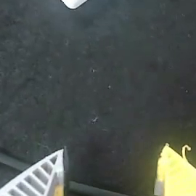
Input: Judging by depth only, is the spot at pixel (24, 138) nearer to the viewer than the spot at pixel (166, 89)? True or false?
Output: True
Input: Distance of the spot at pixel (124, 110) from the lens in cm?
Output: 16.3 cm
Input: So how far is the spot at pixel (105, 141) from the spot at pixel (24, 138) in cm?
Output: 3.8 cm
